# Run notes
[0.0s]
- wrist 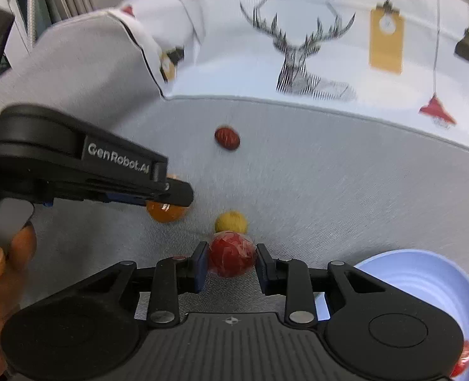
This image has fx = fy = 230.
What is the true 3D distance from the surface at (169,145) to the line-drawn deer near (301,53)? 0.263 meters or so.
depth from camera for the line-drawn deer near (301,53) Looks like 0.337 meters.
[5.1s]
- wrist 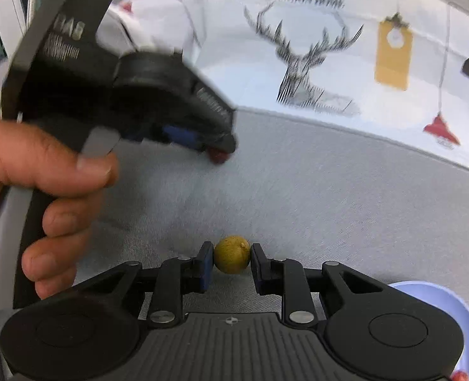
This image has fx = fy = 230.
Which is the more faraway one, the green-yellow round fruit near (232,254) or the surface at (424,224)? The surface at (424,224), it's more distant.
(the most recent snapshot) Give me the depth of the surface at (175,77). I'd estimate 0.096 meters.
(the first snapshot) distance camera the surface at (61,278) It's about 0.188 meters away.
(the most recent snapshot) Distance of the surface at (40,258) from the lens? Somewhere near 0.082 meters.
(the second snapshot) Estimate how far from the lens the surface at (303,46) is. Roughly 0.322 meters from the viewpoint.
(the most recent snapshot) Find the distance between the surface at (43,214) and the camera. Approximately 0.087 meters.
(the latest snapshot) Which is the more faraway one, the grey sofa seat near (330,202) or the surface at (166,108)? The grey sofa seat near (330,202) lies farther out.
